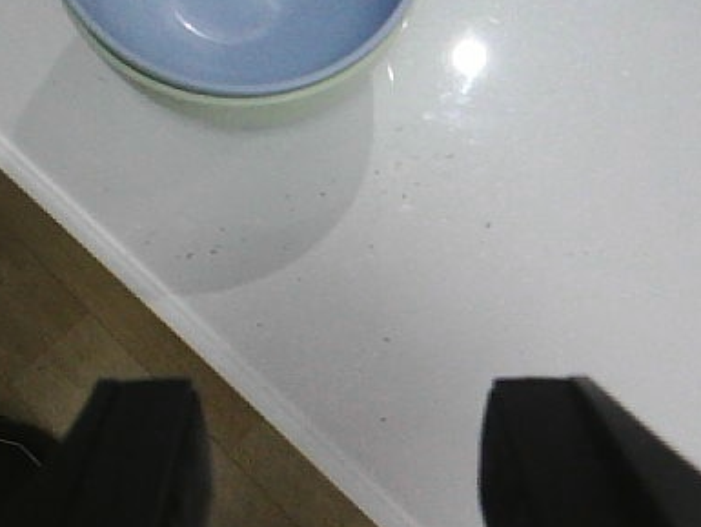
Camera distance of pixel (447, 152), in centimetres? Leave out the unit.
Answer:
36.2
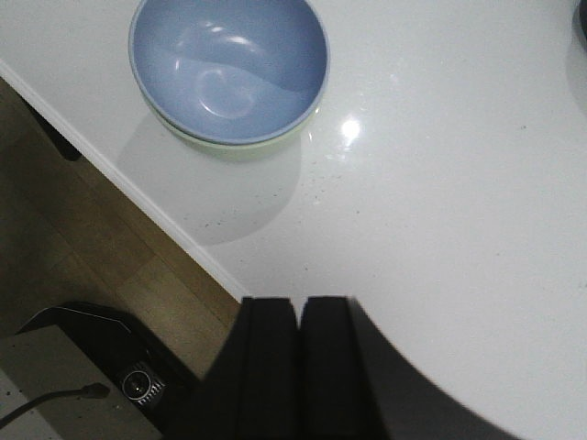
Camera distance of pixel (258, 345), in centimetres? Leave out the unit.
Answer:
9.1
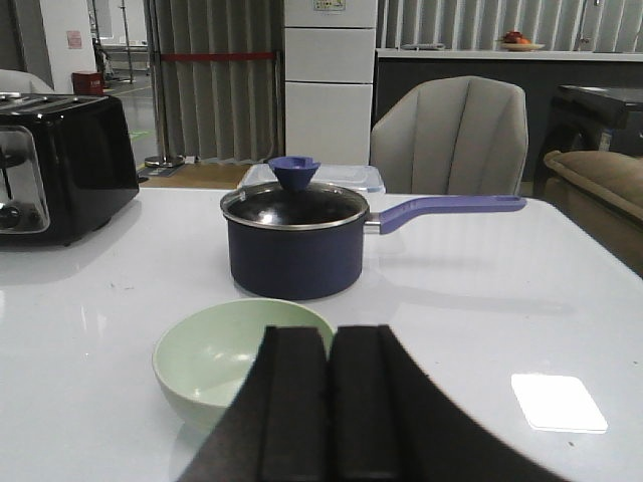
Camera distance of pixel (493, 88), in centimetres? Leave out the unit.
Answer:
148.6
